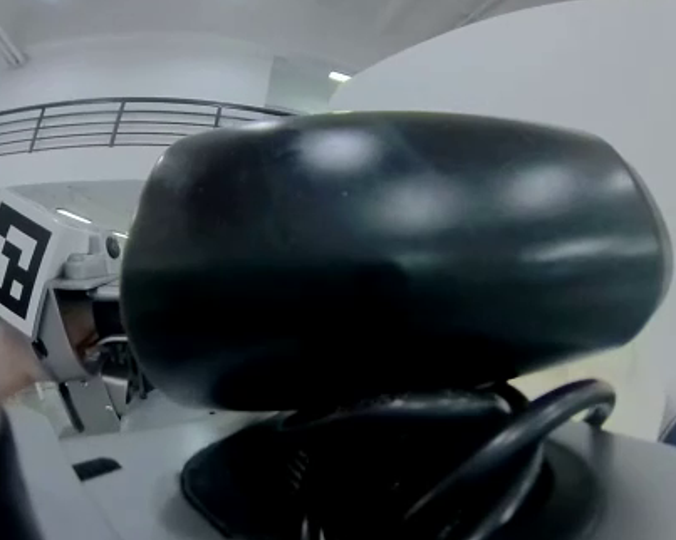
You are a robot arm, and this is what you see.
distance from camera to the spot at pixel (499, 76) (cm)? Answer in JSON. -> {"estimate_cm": 84.2}
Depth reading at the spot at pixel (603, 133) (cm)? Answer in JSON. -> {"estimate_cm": 48.4}
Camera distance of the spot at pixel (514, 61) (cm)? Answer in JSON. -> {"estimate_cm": 75.7}
